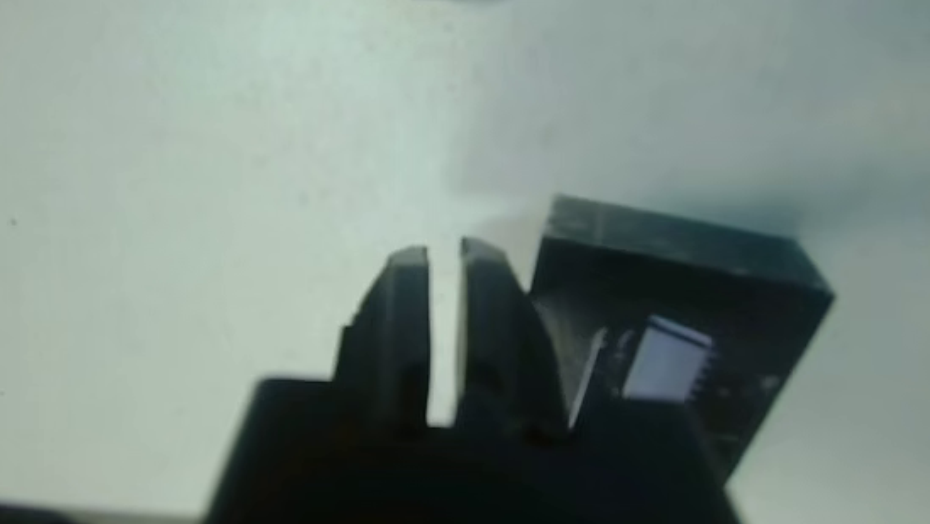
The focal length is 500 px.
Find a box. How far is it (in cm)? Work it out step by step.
Location: (661, 309)
Edges: (533, 286), (793, 366)
Apparent span = sqrt((793 - 533)**2 + (366 - 286)**2) = 272 px
Physical span ~ 5.2 cm
Distance = focal length * physical span / apparent span = 500 * 5.2 / 272 = 9.6 cm
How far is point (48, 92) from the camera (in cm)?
15.4
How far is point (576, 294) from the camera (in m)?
0.103
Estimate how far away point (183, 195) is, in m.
0.157
